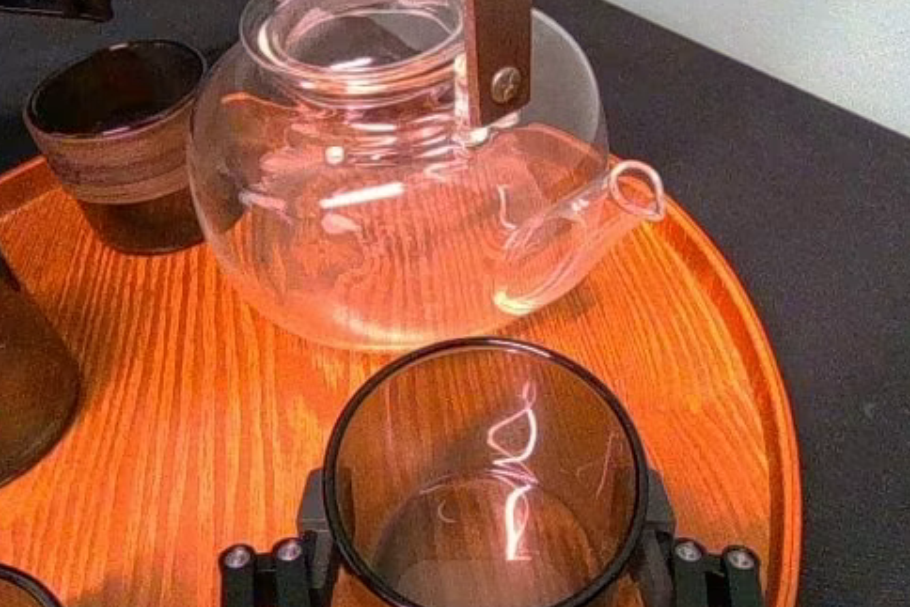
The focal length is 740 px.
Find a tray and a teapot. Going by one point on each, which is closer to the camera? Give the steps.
Tray: at (196, 438), depth ≈ 23.2 cm
Teapot: at (408, 183), depth ≈ 20.7 cm
Comparison: 20.7 < 23.2
Closer to the camera: teapot
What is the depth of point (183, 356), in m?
0.256
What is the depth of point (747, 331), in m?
0.231
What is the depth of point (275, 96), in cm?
21.7
